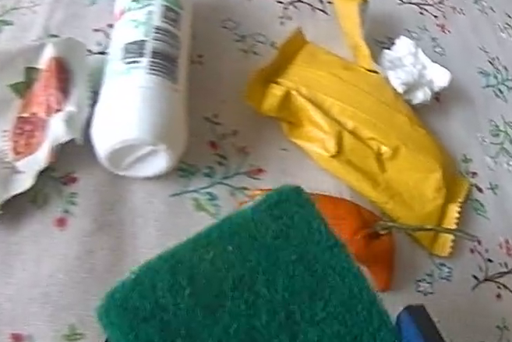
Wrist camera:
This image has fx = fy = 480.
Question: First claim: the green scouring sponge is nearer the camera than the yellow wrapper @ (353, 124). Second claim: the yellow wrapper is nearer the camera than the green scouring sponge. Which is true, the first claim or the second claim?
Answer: The first claim

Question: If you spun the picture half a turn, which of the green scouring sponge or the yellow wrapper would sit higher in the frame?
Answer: The green scouring sponge

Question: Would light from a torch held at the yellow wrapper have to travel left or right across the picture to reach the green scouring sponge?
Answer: Left

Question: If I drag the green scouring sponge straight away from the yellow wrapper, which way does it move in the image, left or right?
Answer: Left

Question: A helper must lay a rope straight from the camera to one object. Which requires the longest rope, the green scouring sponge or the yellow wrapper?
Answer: The yellow wrapper

